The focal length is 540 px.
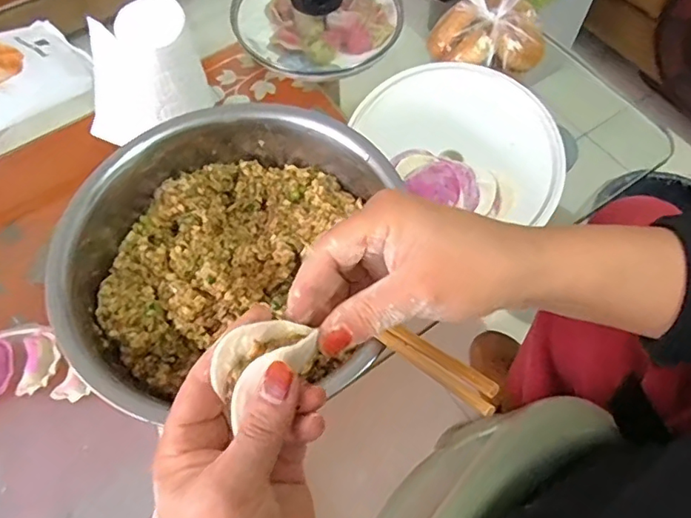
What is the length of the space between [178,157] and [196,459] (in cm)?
35.2

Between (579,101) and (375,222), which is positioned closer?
(375,222)

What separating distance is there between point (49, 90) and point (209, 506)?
1.751 ft

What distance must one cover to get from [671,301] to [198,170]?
1.318 ft

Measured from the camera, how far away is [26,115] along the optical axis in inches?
23.03

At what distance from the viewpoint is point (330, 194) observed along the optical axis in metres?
0.51

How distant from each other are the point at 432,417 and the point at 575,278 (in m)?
0.68

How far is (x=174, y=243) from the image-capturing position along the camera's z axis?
0.48 metres

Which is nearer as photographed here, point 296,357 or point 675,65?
point 296,357

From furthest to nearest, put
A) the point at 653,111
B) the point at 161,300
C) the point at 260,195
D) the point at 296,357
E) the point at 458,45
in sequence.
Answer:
1. the point at 653,111
2. the point at 458,45
3. the point at 260,195
4. the point at 161,300
5. the point at 296,357

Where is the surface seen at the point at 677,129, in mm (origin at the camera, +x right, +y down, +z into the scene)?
(707, -277, 1122)

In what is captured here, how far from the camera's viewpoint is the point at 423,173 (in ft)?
1.78

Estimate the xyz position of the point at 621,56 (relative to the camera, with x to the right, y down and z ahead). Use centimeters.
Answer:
(60.1, -44.2, 114.6)

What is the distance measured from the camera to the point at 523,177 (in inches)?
21.54

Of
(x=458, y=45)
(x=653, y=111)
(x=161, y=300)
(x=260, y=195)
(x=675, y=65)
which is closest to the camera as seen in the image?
(x=161, y=300)

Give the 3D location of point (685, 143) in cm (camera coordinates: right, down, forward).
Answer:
(71.3, -24.3, 110.6)

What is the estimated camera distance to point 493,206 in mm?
538

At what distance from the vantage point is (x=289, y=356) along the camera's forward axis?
0.827ft

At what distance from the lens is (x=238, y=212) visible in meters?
0.51

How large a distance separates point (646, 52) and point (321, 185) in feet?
3.13

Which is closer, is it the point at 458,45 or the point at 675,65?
the point at 458,45

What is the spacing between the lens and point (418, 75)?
0.57 metres

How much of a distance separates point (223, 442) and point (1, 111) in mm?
497
